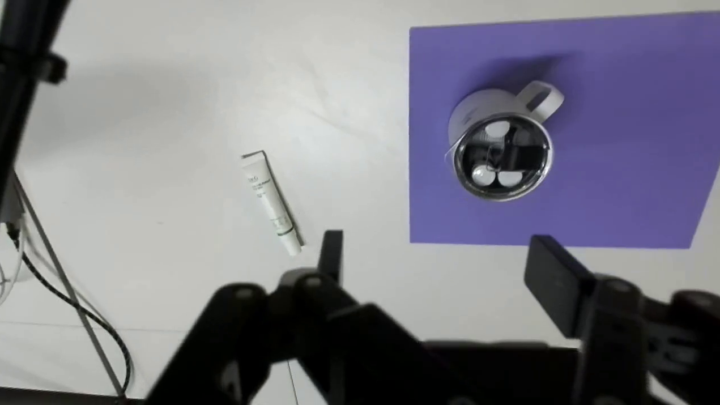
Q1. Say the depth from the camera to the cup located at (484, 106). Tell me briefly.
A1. Maybe 38.0 centimeters.

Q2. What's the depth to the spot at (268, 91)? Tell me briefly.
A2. Somewhere near 47.1 centimeters.

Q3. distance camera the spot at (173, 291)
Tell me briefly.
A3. Somewhere near 63.3 centimeters.

